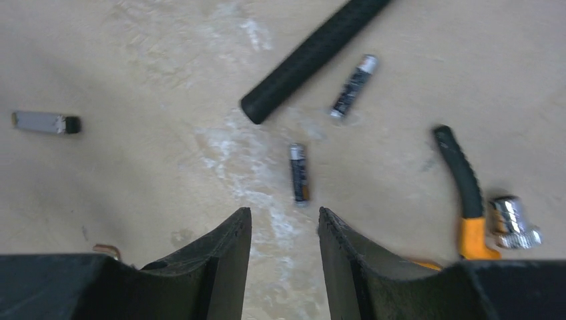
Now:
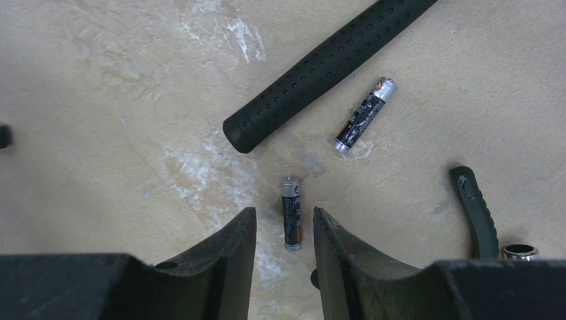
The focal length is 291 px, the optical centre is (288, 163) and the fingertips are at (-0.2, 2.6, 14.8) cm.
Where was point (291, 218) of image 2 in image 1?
[298, 177]
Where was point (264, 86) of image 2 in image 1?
[271, 69]
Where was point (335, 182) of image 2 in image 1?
[334, 147]
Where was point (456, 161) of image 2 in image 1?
[438, 123]
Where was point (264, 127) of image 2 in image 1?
[271, 100]
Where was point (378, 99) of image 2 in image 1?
[364, 72]
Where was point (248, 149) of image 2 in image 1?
[260, 119]
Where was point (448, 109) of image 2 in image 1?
[426, 77]
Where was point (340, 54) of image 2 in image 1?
[327, 37]
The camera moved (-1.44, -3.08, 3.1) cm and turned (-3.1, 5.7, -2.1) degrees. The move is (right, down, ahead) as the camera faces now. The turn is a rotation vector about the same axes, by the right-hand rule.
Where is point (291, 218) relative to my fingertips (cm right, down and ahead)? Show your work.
Match in image 1: (298, 177)
Lens distortion: small
With the camera's turn undone = (298, 177) rotated by (3.1, -5.7, 2.1) degrees = (269, 161)
Parallax in y = 161 - 218 = -57 px
Pixels from centre = 161 - 163 = -2 px
Depth = (focal length · move down - pixels from centre · move ahead) / parallax = (291 · (-3.08) - (-2) · 3.1) / (-57) = (-896.28 - (-6.2)) / (-57) = -890.08 / (-57) = 15.6 cm
Right of the camera = (x - centre x) · depth / focal length = (291 - 288) · 15.6 / 291 = 0.2 cm
Down from the camera = (y - centre y) · depth / focal length = (218 - 163) · 15.6 / 291 = 2.9 cm
Offset = (right, down, depth) - fingertips = (0.2, 2.9, 15.6) - (-0.2, 2.6, 14.8) = (0.4, 0.3, 0.8) cm
Between the fingers? yes
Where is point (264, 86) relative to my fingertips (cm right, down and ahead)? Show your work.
Match in image 1: (271, 69)
Lens distortion: small
With the camera's turn undone = (271, 69) rotated by (3.1, -5.7, 2.1) degrees = (245, 49)
Parallax in y = 49 - 86 = -37 px
Pixels from centre = 49 - 163 = -114 px
Depth = (focal length · move down - pixels from centre · move ahead) / parallax = (291 · (-3.08) - (-114) · 3.1) / (-37) = (-896.28 - (-353.4)) / (-37) = -542.88 / (-37) = 14.7 cm
Right of the camera = (x - centre x) · depth / focal length = (264 - 288) · 14.7 / 291 = -1.2 cm
Down from the camera = (y - centre y) · depth / focal length = (86 - 163) · 14.7 / 291 = -3.9 cm
Offset = (right, down, depth) - fingertips = (-1.2, -3.9, 14.7) - (-0.2, 2.6, 14.8) = (-1.0, -6.5, -0.1) cm
Between the fingers? no
